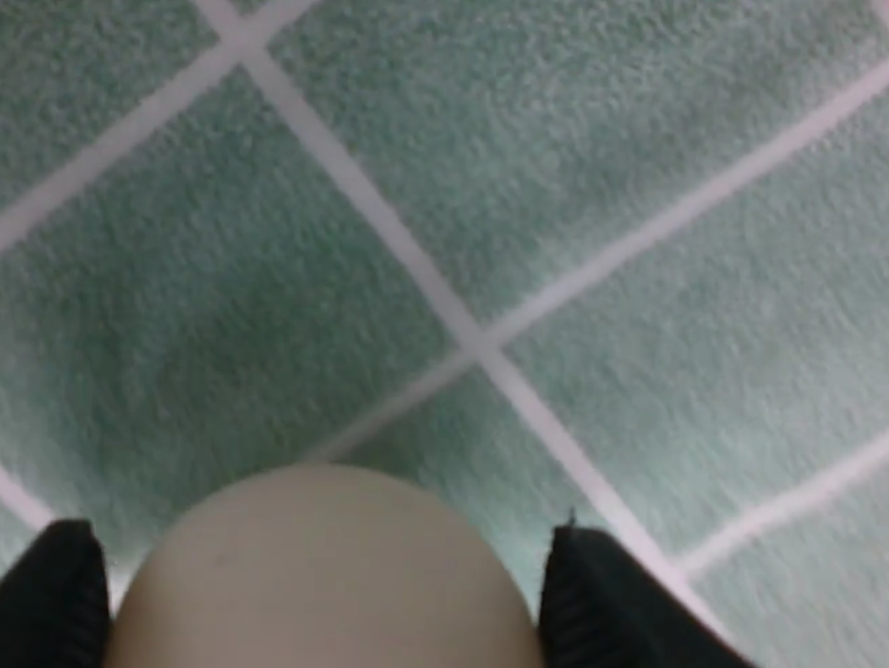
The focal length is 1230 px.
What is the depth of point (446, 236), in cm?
11.7
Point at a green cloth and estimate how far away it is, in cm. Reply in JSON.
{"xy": [224, 349], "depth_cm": 11.9}
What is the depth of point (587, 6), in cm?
11.0
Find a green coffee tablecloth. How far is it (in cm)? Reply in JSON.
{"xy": [375, 77], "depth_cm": 11.0}
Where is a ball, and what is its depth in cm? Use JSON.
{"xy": [322, 637], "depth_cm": 9.7}
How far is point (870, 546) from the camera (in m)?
0.14
